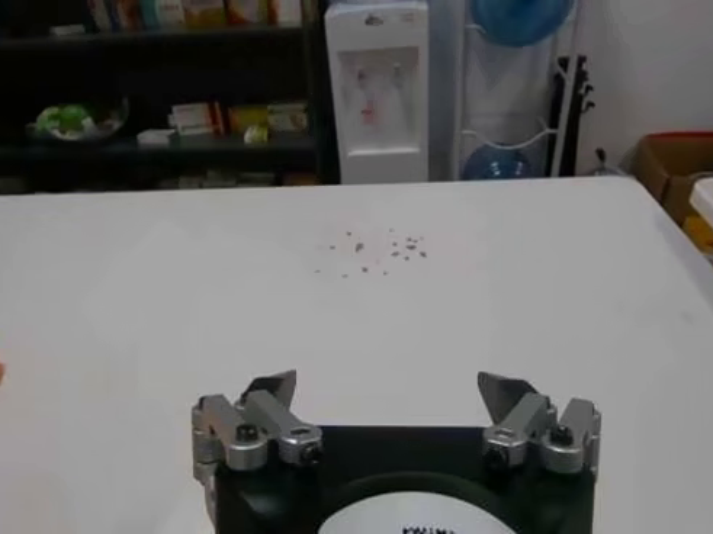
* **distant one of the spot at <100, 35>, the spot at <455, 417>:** the spot at <100, 35>
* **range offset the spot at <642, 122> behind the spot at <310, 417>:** 1.431 m
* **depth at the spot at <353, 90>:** 1.478 m
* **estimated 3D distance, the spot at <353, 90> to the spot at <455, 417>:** 1.315 m
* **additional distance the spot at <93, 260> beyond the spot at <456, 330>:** 0.140 m
